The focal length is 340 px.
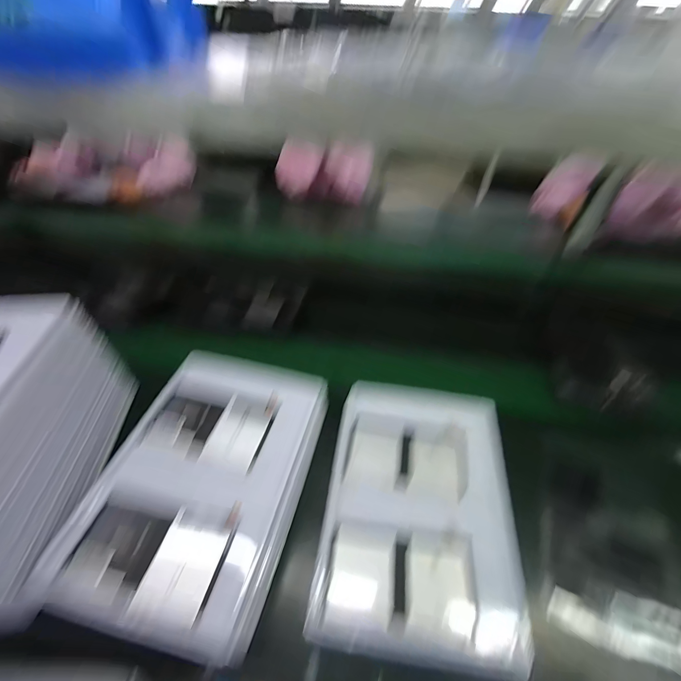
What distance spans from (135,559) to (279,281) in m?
0.569

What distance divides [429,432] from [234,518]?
30.1 centimetres

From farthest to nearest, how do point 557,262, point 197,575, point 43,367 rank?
point 557,262
point 43,367
point 197,575

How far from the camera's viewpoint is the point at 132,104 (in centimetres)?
135.3

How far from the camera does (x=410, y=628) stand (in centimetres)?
38.3

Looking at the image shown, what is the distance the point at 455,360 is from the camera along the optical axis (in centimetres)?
112.0

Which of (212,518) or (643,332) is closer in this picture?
(212,518)

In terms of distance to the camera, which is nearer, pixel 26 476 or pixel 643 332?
pixel 26 476

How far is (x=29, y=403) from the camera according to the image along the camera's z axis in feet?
1.349

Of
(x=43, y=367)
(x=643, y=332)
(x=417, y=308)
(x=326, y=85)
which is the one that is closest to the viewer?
(x=43, y=367)

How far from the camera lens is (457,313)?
3.736 feet

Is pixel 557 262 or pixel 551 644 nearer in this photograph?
pixel 551 644

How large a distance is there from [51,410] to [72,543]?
0.160 meters

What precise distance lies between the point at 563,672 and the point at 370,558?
23.5 centimetres

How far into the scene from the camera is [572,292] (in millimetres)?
917

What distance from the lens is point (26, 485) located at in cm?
40.3

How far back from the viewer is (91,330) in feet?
1.681

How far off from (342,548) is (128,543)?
249 mm

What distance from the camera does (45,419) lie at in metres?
0.432

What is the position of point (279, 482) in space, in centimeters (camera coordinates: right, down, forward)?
(-7.8, 18.3, 44.5)

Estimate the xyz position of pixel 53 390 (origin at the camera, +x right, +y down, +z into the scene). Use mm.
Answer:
(-365, 63, 447)

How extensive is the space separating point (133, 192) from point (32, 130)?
0.433 meters

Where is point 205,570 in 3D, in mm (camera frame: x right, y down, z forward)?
(-150, 256, 389)
